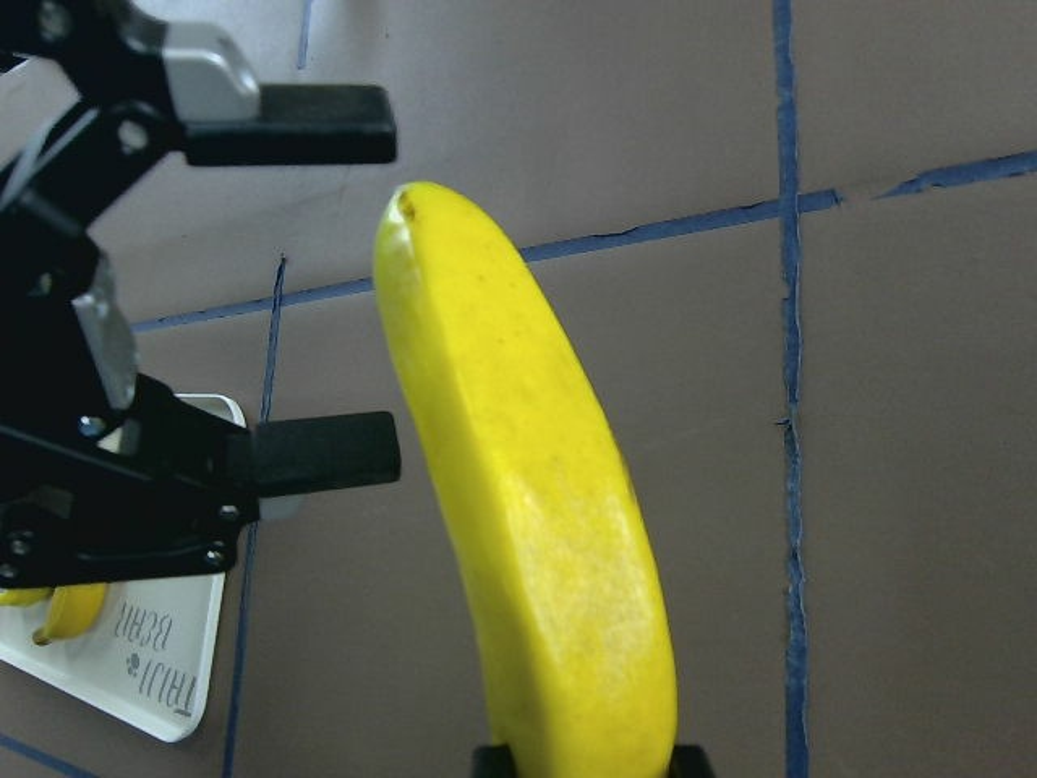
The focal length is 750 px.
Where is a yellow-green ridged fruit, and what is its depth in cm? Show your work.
Pixel: (538, 503)
Edges: (441, 506), (621, 458)
Size in pixels = √((621 − 441)² + (506 − 458)²) = 186 px
Real size ≈ 3.3 cm
Depth = focal length × real size ÷ size in pixels = 750 × 3.3 ÷ 186 = 13.3 cm
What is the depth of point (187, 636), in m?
0.588
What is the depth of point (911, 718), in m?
0.315
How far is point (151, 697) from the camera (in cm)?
60.0
